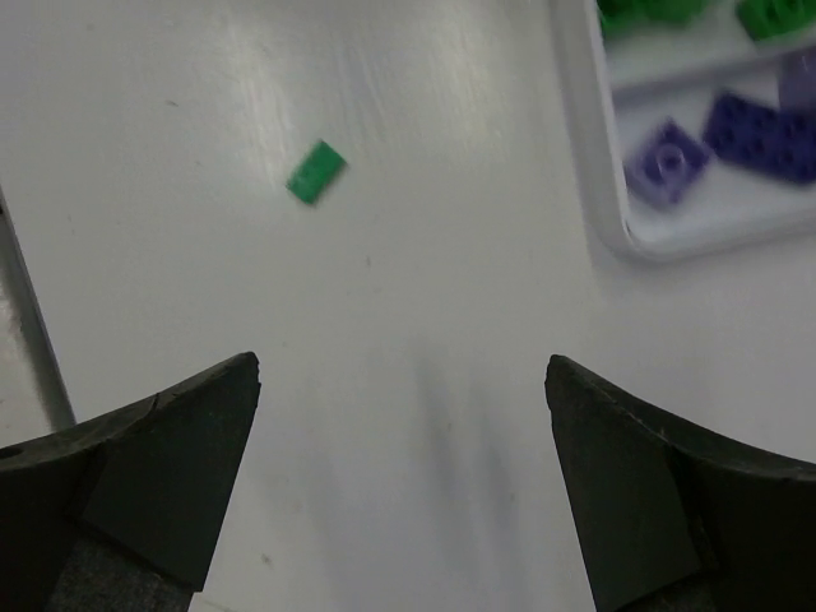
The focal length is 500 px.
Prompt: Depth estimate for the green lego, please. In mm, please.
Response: around 269 millimetres

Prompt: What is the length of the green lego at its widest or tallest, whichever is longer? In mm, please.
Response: around 33 millimetres

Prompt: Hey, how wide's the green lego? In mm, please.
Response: around 20 millimetres

